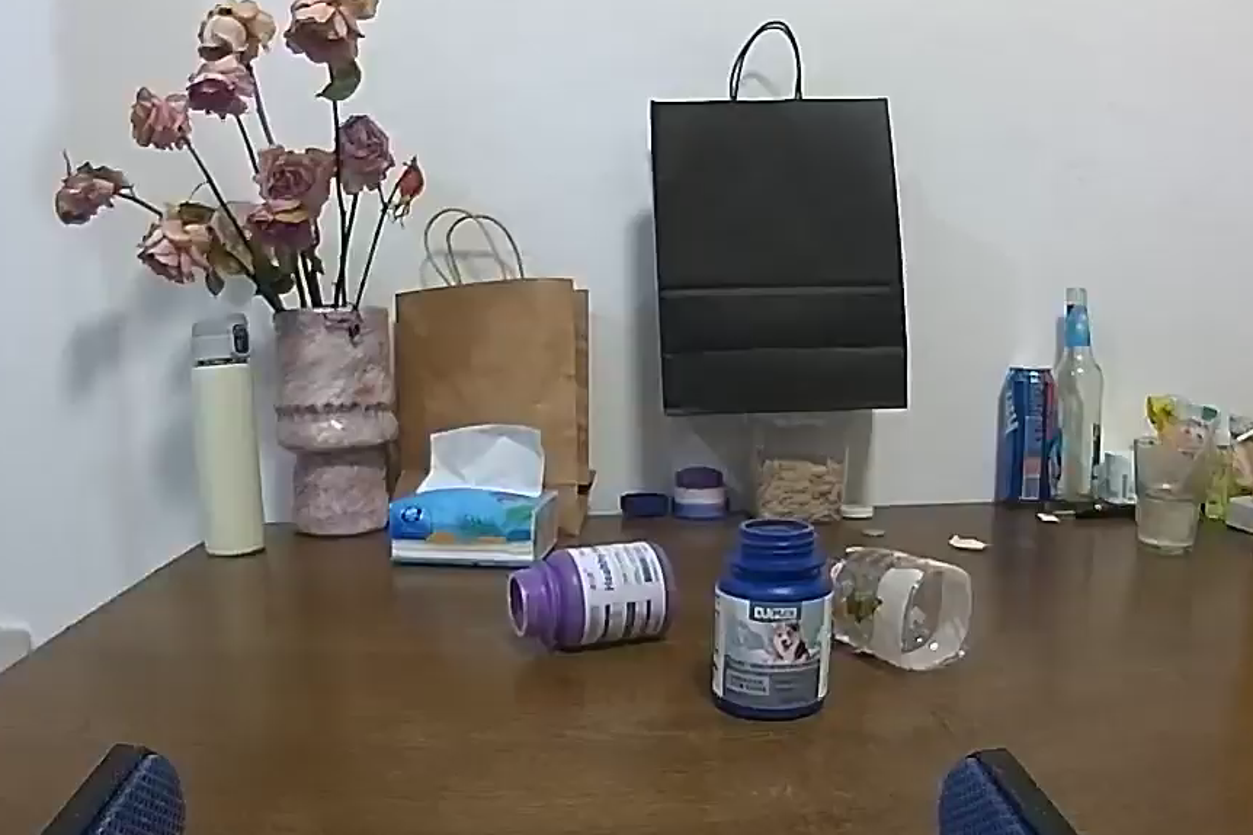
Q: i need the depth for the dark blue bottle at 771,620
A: 44.0 cm
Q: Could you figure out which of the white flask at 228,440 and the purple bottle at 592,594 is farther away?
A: The white flask
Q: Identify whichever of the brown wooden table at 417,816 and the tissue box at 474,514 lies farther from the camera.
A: The tissue box
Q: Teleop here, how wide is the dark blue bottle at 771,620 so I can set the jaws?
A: 6.1 cm
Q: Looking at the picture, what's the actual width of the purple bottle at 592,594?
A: 6.4 cm
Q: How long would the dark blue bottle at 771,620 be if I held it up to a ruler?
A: 10.5 cm
